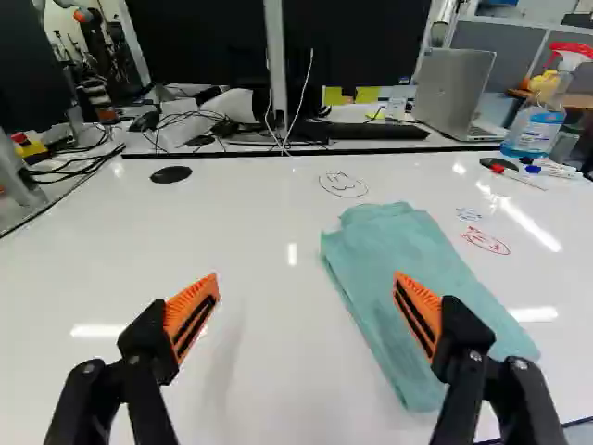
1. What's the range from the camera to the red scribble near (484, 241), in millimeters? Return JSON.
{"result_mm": 352}
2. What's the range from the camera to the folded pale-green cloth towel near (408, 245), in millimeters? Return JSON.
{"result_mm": 320}
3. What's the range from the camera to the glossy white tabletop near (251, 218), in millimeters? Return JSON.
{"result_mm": 385}
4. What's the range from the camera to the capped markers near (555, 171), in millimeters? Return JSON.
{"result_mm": 525}
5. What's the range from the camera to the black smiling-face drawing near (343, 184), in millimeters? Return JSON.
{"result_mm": 495}
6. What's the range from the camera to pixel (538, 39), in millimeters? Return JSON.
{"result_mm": 1946}
